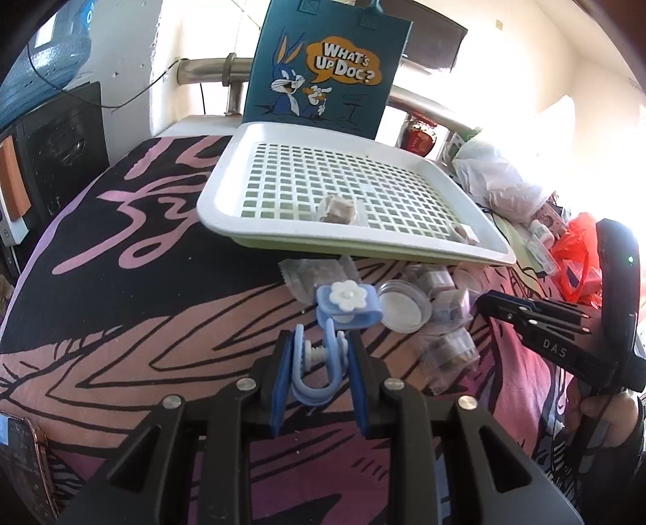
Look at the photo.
(1) What is the depth value of the spot at column 486, row 246? Use inches.
Solution: Approx. 9.9 inches.
(2) Check whether the white flower at pixel column 347, row 301 lies at a greater depth than the spot at column 422, row 74.
Solution: Nope.
(3) please estimate depth for the pale blue U-shaped clip at pixel column 314, row 395
Use inches.
Solution: Approx. 4.1 inches.
(4) What depth does the camera see the spot at column 246, row 434 at? Use inches.
Solution: Approx. 2.4 inches.
(5) nearer the camera? the spot at column 287, row 302 or the spot at column 141, row 128
Solution: The spot at column 287, row 302.
